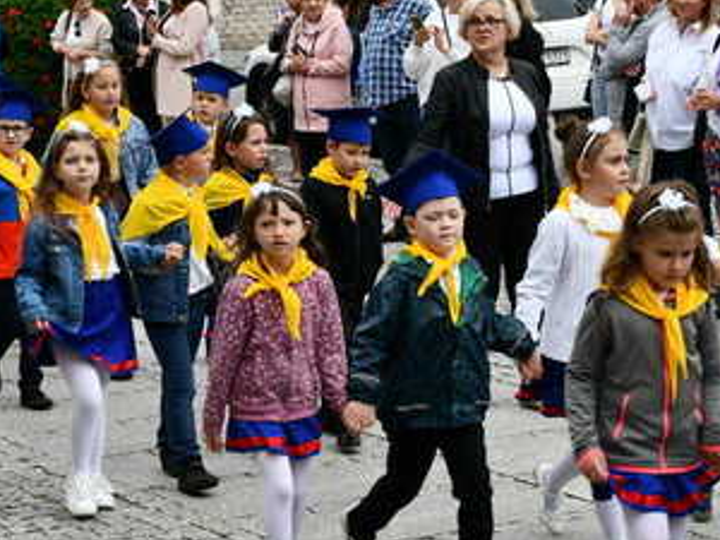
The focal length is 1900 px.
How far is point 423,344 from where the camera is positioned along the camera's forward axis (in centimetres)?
659

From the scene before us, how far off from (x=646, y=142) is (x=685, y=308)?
5282 millimetres

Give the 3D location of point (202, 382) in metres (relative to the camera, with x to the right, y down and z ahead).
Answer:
(-0.86, 0.62, 10.55)

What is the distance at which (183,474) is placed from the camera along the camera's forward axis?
8.43 metres

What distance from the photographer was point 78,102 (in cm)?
1085

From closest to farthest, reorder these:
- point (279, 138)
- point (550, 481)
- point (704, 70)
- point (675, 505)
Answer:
point (675, 505) < point (550, 481) < point (704, 70) < point (279, 138)

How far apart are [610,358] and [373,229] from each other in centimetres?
357

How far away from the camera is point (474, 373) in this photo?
6.66 metres

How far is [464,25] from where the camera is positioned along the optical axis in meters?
9.21

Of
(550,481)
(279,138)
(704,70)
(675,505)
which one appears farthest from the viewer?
(279,138)

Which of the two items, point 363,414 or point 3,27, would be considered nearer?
point 363,414

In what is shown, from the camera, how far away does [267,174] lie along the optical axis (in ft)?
29.9

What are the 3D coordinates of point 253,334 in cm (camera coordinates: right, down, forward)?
(-38, 23, 680)

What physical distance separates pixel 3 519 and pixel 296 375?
6.31 feet

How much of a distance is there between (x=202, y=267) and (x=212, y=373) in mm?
2076

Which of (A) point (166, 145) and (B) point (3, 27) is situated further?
(B) point (3, 27)

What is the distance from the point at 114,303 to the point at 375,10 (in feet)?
18.3

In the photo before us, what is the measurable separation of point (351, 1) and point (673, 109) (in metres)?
5.65

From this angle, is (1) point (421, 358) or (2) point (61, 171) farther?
(2) point (61, 171)

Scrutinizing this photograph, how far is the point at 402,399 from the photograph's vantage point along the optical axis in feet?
21.8

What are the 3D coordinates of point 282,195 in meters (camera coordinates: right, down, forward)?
(-0.28, -0.27, 6.88)

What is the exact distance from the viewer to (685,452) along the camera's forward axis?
19.3 ft

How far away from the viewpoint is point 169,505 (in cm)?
822
